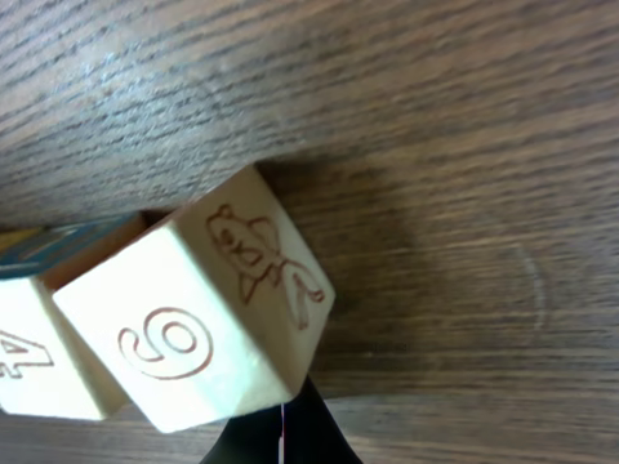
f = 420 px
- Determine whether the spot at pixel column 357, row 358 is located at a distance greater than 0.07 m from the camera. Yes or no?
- Yes.
